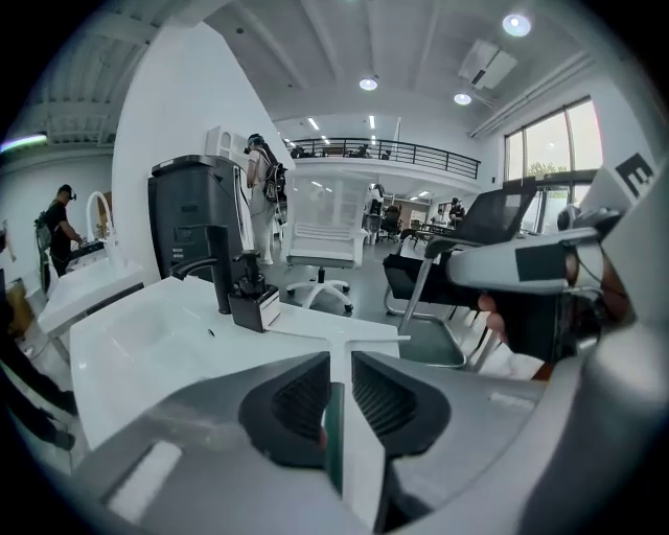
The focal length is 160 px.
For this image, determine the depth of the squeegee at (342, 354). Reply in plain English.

From the lens, the squeegee at (342, 354) is about 22.6 centimetres away.

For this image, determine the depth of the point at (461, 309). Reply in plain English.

From the lens, the point at (461, 309) is about 122.7 centimetres away.

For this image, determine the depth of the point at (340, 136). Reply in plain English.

From the lens, the point at (340, 136) is about 507.7 centimetres away.

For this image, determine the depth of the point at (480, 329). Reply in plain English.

From the lens, the point at (480, 329) is about 96.8 centimetres away.

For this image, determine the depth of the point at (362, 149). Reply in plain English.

From the lens, the point at (362, 149) is about 446.8 centimetres away.

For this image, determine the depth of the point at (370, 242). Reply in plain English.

From the lens, the point at (370, 242) is about 362.7 centimetres away.

